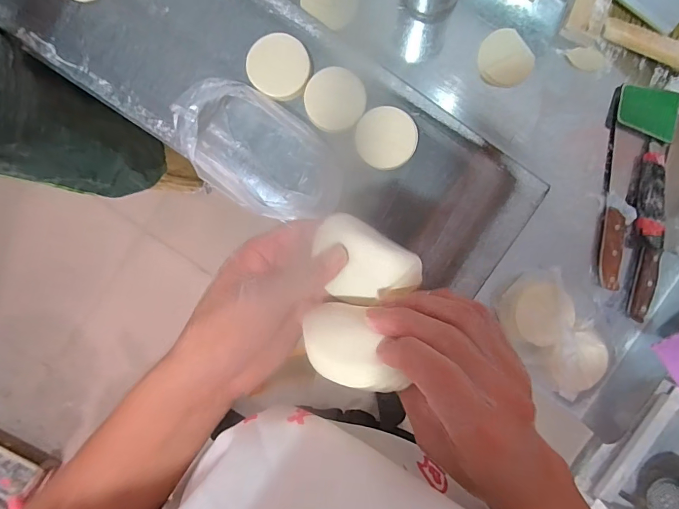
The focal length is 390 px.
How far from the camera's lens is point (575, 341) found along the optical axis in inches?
20.48

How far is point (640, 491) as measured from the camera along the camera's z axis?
1498 millimetres

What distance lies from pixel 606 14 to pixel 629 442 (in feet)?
5.35

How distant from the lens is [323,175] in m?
0.59

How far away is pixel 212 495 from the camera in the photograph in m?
0.23

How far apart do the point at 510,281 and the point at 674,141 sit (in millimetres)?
335

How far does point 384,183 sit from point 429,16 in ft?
0.88

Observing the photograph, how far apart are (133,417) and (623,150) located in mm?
699

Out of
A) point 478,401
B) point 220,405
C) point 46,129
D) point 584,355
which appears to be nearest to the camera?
point 478,401

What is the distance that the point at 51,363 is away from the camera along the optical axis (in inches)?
62.90

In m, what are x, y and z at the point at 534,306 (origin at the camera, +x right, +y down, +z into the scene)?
(0.273, 0.073, 0.521)

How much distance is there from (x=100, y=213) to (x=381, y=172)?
128.6 centimetres

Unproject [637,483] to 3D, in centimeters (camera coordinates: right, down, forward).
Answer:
(123.0, 94.4, 149.2)

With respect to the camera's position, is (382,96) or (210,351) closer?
(210,351)

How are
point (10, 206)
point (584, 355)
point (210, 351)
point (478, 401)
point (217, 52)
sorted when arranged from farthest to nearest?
1. point (10, 206)
2. point (217, 52)
3. point (584, 355)
4. point (210, 351)
5. point (478, 401)

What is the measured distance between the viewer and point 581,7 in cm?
53.6

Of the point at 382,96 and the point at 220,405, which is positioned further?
the point at 382,96

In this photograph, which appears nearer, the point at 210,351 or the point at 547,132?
the point at 210,351

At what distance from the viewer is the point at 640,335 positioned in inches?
23.41

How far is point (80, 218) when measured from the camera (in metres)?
1.53

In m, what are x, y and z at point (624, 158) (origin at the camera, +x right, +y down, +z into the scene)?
(0.446, -0.149, 0.565)

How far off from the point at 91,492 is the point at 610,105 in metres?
0.76

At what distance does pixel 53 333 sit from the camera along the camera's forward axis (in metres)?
1.61
